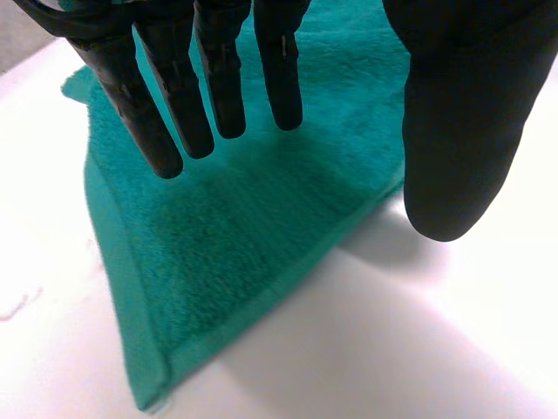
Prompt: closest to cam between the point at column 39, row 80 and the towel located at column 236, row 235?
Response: I'd say the towel located at column 236, row 235.

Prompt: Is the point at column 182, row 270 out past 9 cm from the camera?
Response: Yes.

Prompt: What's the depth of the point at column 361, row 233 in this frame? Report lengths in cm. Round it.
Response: Somewhere near 14 cm.

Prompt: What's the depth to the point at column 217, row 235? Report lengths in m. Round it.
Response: It's 0.16 m away.

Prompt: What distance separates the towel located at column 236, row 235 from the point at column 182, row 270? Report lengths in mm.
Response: Roughly 29 mm in a straight line.

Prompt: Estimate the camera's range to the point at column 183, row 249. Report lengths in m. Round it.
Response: About 0.16 m.

